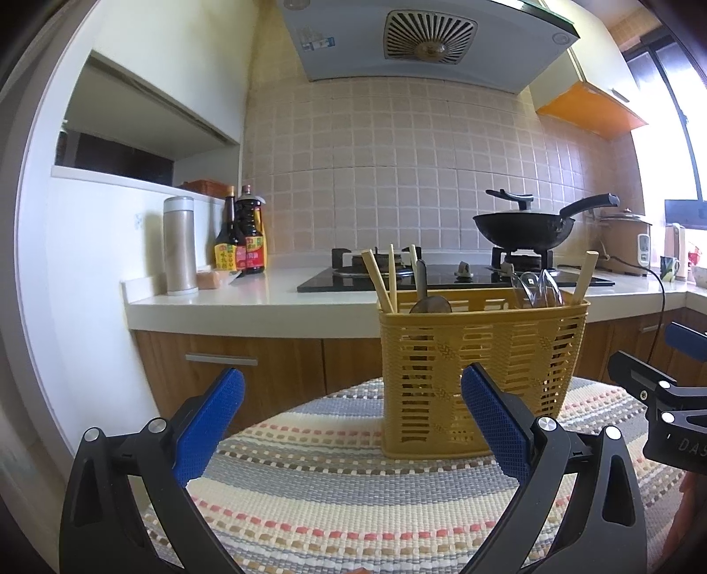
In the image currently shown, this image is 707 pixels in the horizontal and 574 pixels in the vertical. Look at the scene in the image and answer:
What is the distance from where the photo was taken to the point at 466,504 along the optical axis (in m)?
0.150

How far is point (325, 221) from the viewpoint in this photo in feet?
3.010

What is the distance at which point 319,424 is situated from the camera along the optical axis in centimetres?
27.3

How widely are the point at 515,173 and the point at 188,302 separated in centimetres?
111.2

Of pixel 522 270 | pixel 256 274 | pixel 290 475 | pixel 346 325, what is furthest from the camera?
pixel 256 274

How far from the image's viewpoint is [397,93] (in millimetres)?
810

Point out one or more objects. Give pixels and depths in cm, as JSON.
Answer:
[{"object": "striped woven mat", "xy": [354, 495], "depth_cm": 17.7}, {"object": "white counter", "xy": [248, 300], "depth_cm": 39.6}, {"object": "steel flask", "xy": [180, 247], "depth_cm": 45.3}, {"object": "dark ladle", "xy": [431, 305], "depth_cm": 18.3}, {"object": "yellow slotted utensil basket", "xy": [458, 346], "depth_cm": 18.2}]

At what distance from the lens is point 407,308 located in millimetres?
245

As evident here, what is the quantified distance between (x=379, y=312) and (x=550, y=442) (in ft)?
0.489

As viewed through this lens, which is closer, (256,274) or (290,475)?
(290,475)

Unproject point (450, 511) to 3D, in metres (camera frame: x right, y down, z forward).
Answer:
(0.074, 0.166, 0.148)

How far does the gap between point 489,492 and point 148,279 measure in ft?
2.111

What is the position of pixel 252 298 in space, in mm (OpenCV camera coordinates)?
(-161, 8, 412)

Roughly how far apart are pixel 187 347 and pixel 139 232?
0.269 m

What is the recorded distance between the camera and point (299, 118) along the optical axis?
33.34 inches

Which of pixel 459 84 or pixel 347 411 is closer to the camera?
pixel 347 411

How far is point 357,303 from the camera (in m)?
0.358

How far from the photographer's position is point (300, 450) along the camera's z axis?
233 mm
